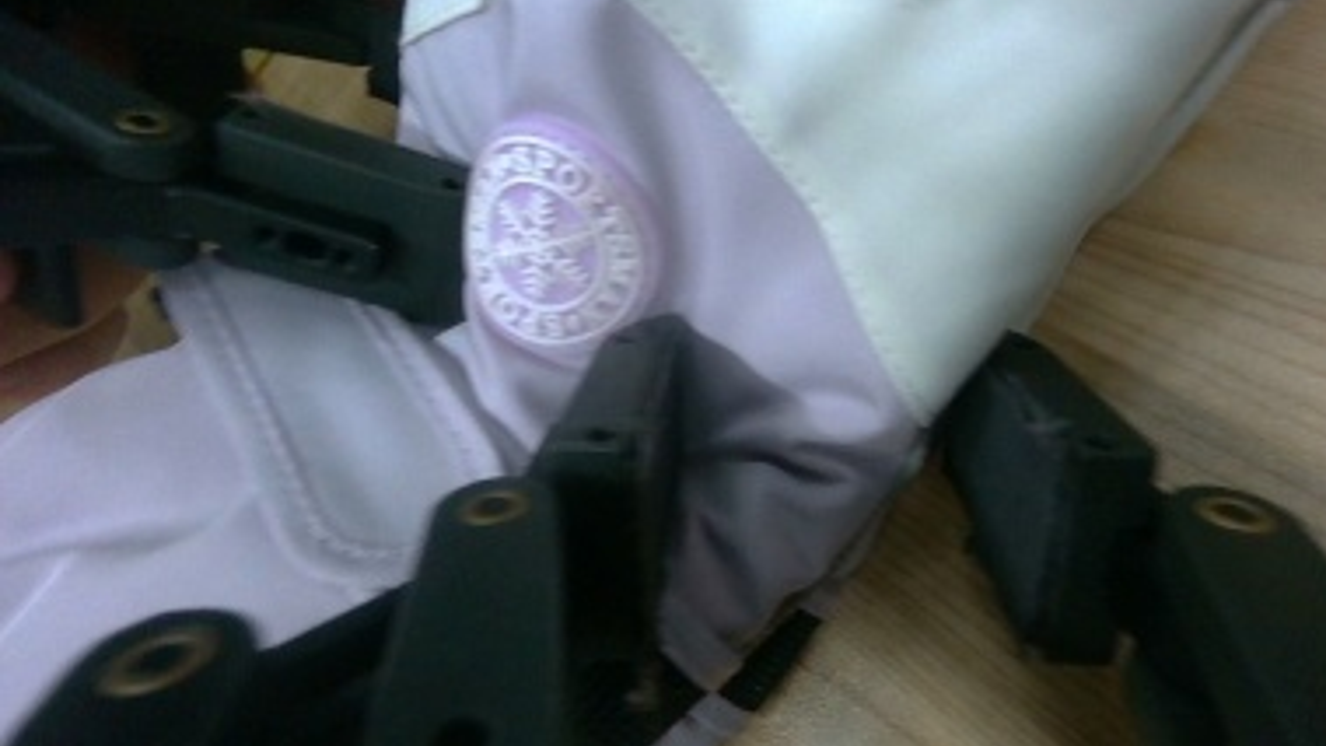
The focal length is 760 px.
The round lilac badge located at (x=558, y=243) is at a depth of 91 millimetres.
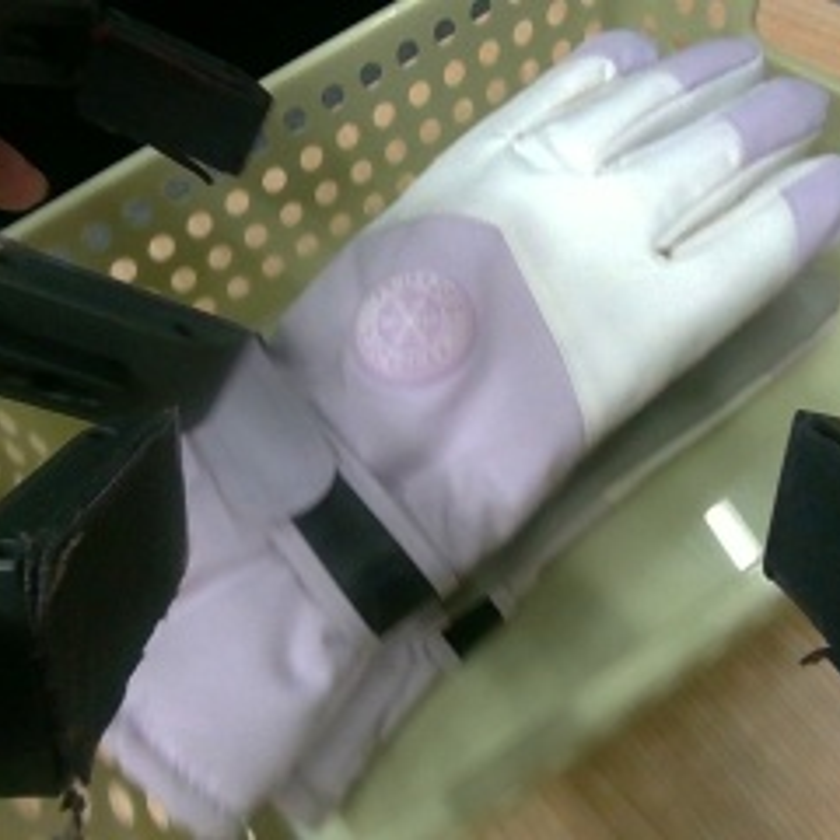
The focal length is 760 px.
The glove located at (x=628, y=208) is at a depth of 185 millimetres.
